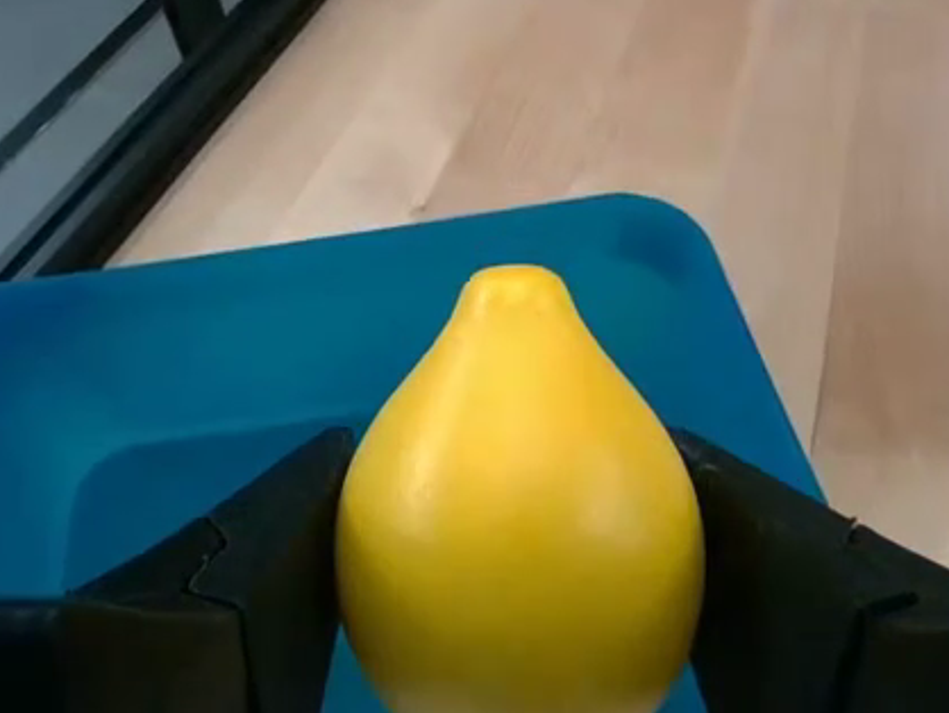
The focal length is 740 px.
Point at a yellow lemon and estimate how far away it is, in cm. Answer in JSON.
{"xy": [521, 521], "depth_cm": 6.8}
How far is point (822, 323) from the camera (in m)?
0.23
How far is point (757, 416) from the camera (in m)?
0.14
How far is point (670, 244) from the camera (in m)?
0.17
